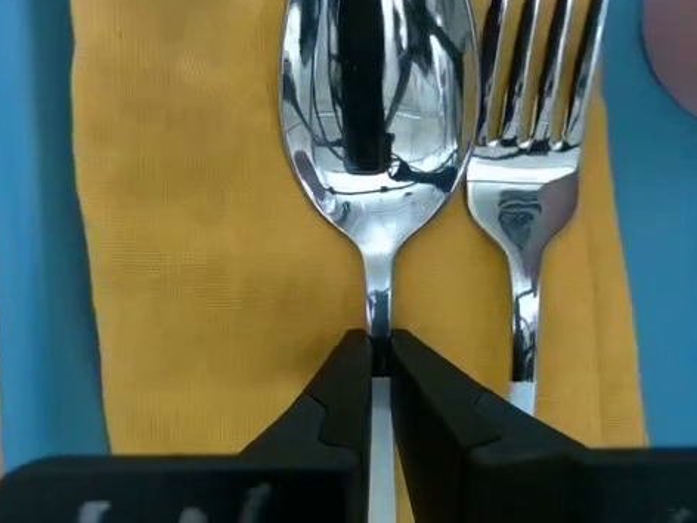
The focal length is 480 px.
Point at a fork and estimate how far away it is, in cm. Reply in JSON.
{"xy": [526, 152], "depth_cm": 11.0}
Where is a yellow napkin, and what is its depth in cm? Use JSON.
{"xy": [228, 284], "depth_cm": 11.1}
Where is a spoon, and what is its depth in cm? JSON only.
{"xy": [378, 79], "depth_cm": 10.2}
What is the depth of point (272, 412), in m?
0.11
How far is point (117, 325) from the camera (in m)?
0.11
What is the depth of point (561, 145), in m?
0.11
